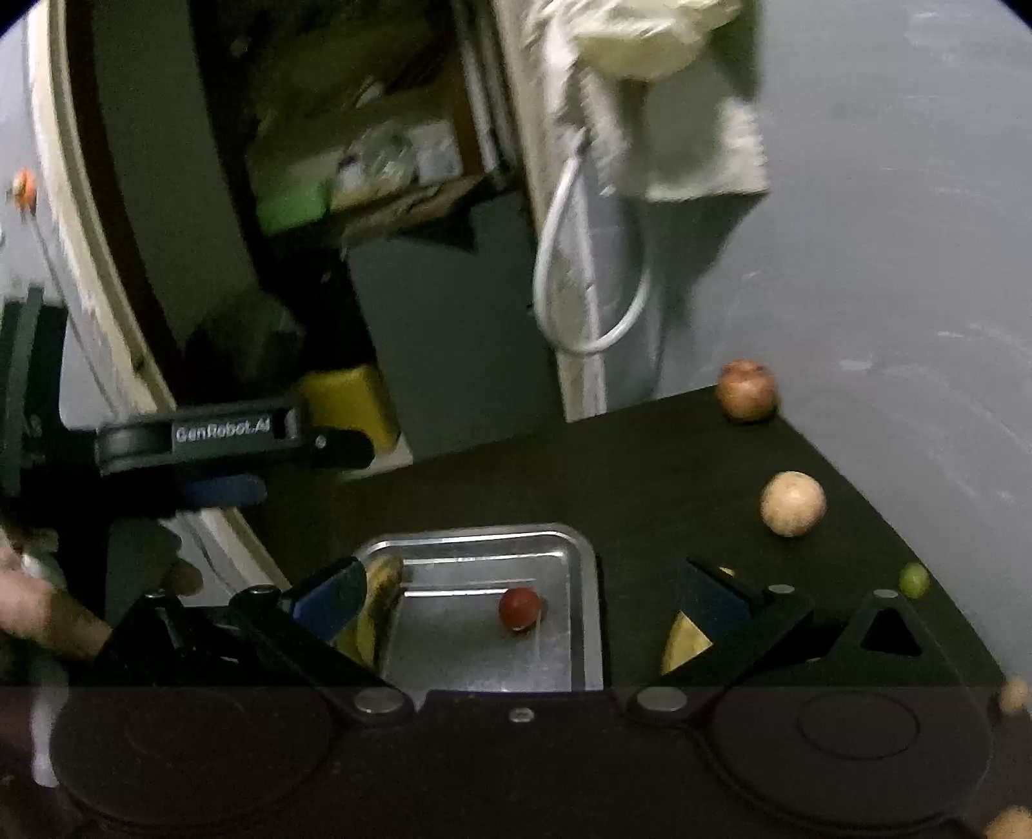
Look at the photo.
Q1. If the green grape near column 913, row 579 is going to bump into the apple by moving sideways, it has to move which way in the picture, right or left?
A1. left

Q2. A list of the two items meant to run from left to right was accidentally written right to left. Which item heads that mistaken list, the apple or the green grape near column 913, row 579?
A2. the green grape

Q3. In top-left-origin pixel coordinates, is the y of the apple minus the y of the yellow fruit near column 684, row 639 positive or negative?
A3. negative

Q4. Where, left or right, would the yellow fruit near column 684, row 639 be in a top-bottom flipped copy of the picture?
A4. right

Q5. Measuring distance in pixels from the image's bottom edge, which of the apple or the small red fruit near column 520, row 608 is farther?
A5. the apple

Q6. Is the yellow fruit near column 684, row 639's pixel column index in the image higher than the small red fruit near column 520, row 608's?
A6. yes

